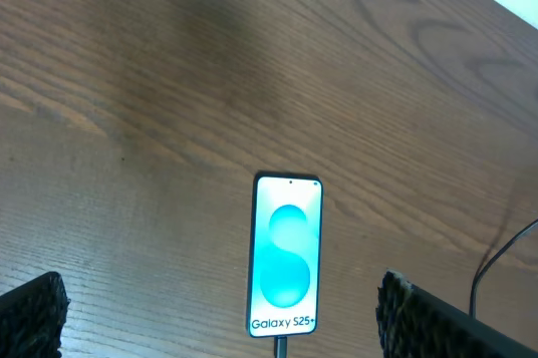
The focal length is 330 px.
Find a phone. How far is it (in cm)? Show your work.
Location: (287, 192)
Opposite edges: (281, 335), (288, 173)
Size in the image = sqrt((288 - 281)**2 + (335 - 173)**2) = 162 px
True size ~ 15.9 cm
Depth = focal length * true size / size in the image = 330 * 15.9 / 162 = 32.4 cm
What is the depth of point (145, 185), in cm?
29.1
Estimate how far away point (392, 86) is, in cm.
38.3
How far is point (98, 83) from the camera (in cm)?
28.2
